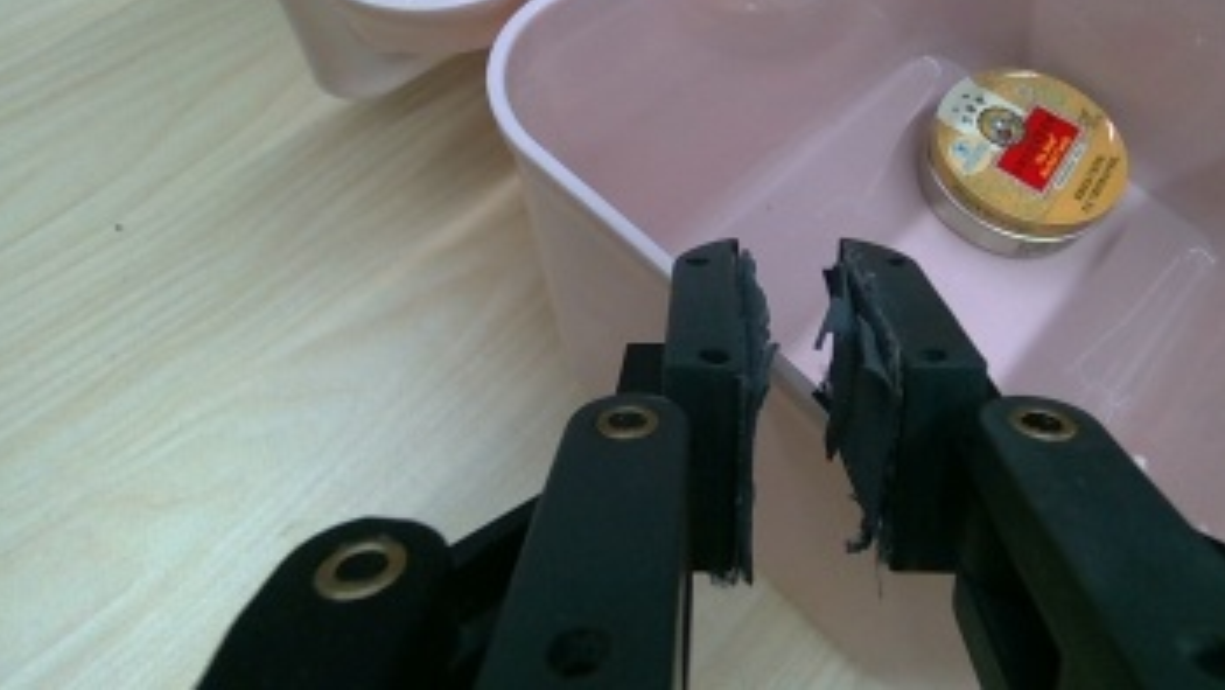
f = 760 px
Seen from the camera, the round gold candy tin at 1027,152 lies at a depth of 10.5 in.
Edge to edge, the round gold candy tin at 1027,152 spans 2.7 in.
